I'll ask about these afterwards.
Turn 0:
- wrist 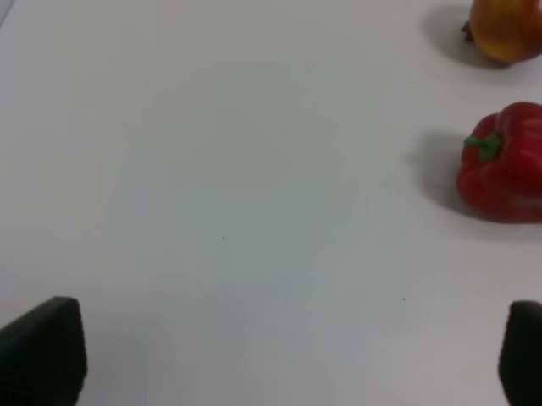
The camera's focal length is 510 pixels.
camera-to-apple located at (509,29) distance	0.368 meters.
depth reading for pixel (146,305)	0.314 meters.
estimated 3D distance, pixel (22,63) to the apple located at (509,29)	0.361 meters.
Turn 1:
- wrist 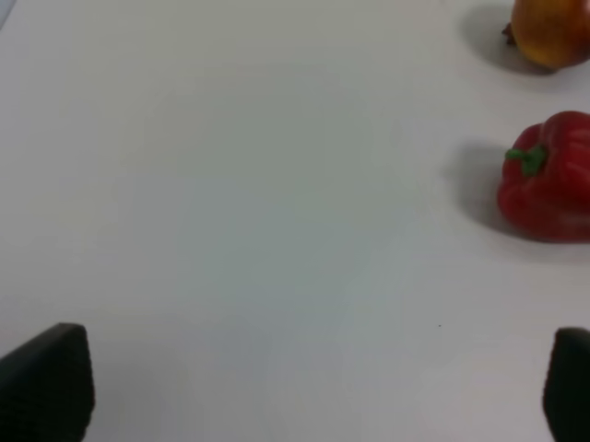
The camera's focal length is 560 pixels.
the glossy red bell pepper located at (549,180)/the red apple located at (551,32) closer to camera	The glossy red bell pepper.
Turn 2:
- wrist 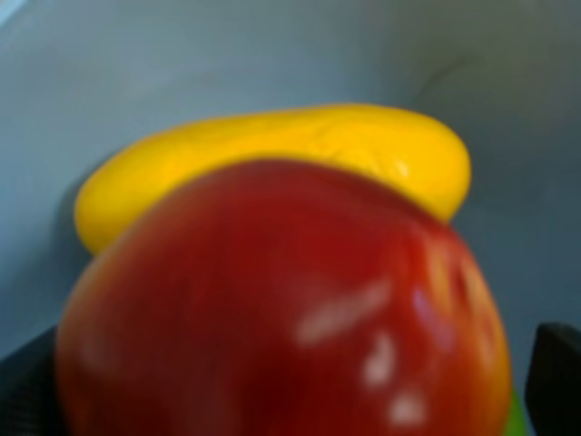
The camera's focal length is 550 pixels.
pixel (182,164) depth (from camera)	0.159 meters.
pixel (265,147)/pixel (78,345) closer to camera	Pixel (78,345).
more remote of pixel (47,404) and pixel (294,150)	Pixel (294,150).
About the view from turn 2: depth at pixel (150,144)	0.164 meters.
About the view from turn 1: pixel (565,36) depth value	0.365 meters.
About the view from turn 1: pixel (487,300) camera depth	0.335 meters.
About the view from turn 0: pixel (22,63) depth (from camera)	0.397 meters.
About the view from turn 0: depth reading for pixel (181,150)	0.367 meters.
